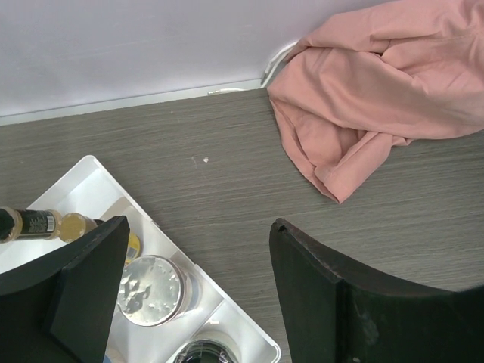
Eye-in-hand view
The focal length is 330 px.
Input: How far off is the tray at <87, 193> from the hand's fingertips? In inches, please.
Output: approximately 14.1 inches
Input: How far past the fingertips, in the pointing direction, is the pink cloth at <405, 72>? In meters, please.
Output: approximately 0.231 meters
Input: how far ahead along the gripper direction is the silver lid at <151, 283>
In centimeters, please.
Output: approximately 2.9 centimeters
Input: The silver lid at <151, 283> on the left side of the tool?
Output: yes
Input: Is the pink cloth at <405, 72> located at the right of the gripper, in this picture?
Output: yes
